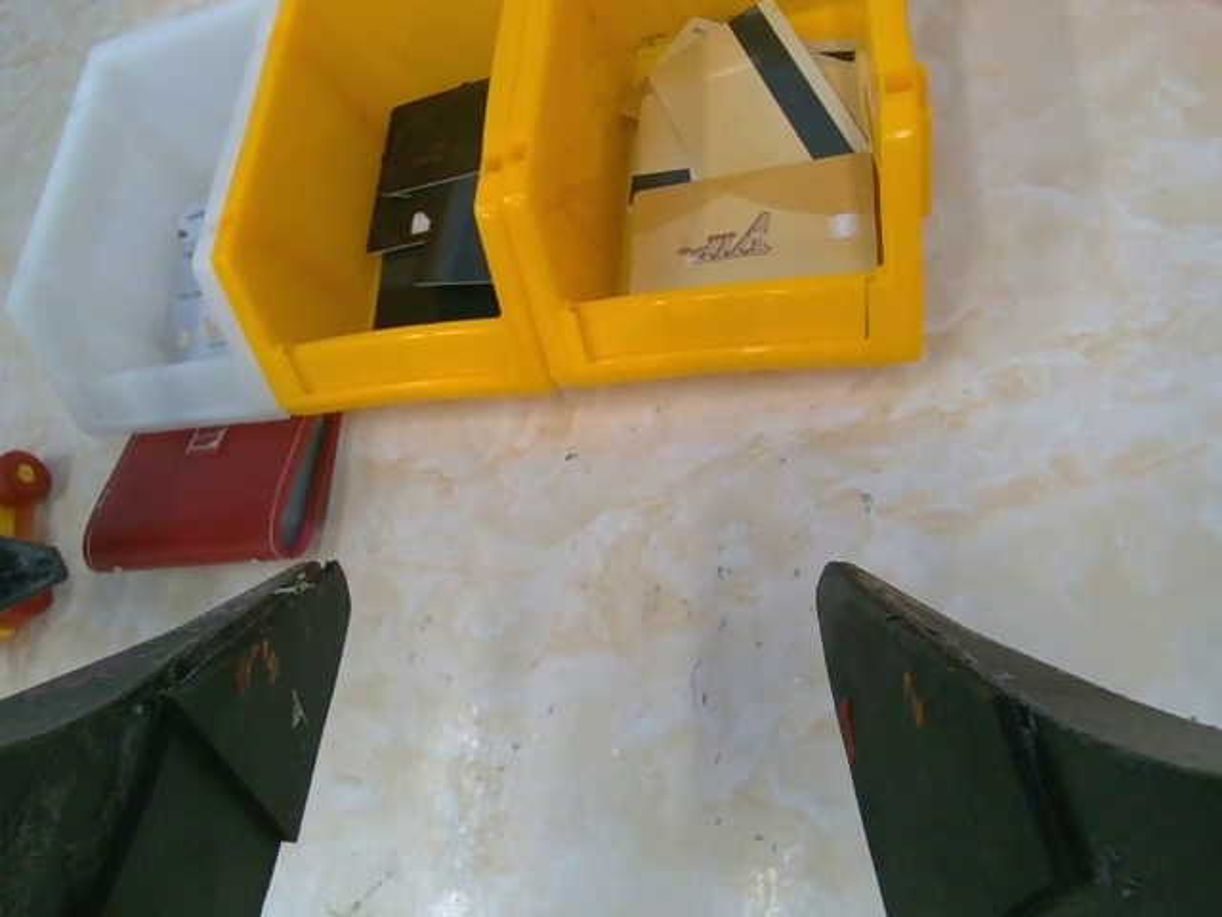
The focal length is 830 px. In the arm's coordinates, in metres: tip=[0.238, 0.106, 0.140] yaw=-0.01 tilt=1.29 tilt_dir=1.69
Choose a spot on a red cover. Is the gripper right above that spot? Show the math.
Red cover: at (216, 491)
Going straight down, the gripper lands at: (744, 676)
Error right in the image ≈ -0.203 m
Error up in the image ≈ 0.078 m
Image right, in the arm's axes = (cos(yaw), sin(yaw)) = (cos(-0.01), sin(-0.01)) = (1.000, -0.010)
Image up, in the arm's axes = (-sin(yaw), cos(yaw)) = (0.010, 1.000)
Move = error right · image right + error up · image up = -0.203 · (1.000, -0.010) + 0.078 · (0.010, 1.000) = (-0.202, 0.080) m
New position = tip + move = (0.238, 0.106) + (-0.202, 0.080) = (0.036, 0.186) m
Length of the move = √((-0.202)² + 0.080²) = 0.217 m
Lined up (within 0.02 m)? 0.217 ≥ 0.02, so no
